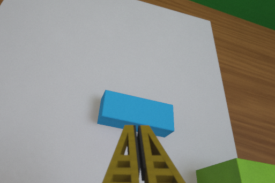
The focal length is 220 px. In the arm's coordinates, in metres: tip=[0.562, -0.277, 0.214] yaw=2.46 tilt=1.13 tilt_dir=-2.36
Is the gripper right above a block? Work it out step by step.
Block: at (135, 113)
Where the gripper would land if it went straight down: (89, 175)
Gap right in the image ≈ 0.036 m
Gap up in the image ≈ 0.052 m
Image right, in the arm's axes = (cos(yaw), sin(yaw)) = (cos(2.46), sin(2.46)) = (-0.777, 0.630)
Image up, in the arm's axes = (-sin(yaw), cos(yaw)) = (-0.630, -0.777)
Move = gap right × image right + gap up × image up = 0.036 × (-0.777, 0.630) + 0.052 × (-0.630, -0.777) = (-0.061, -0.018) m
New position = tip + move = (0.562, -0.277) + (-0.061, -0.018) = (0.501, -0.295) m
Length of the move = √((-0.061)² + (-0.018)²) = 0.064 m
Lined up (within 0.02 m)? 0.064 ≥ 0.02, so no
